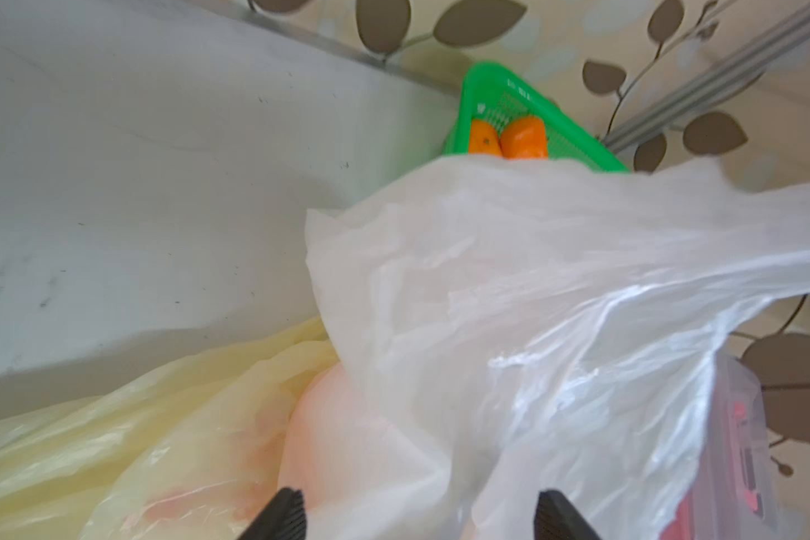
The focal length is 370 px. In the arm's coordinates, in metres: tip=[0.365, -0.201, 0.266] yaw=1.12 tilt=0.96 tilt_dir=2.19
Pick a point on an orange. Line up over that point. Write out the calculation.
Orange: pixel (525, 133)
Going straight down, the gripper lands at: (242, 458)
Gap right in the image ≈ 0.251 m
Gap up in the image ≈ 0.340 m
Image right, in the arm's axes = (cos(yaw), sin(yaw)) = (cos(1.12), sin(1.12)) = (0.436, 0.900)
Image up, in the arm's axes = (-sin(yaw), cos(yaw)) = (-0.900, 0.436)
Move = gap right × image right + gap up × image up = 0.251 × (0.436, 0.900) + 0.340 × (-0.900, 0.436) = (-0.197, 0.374) m
New position = tip + move = (0.365, -0.201) + (-0.197, 0.374) = (0.168, 0.173) m
Distance to move = √((-0.197)² + 0.374²) = 0.423 m
Lined up before moving (within 0.02 m)? 0.423 ≥ 0.02, so no
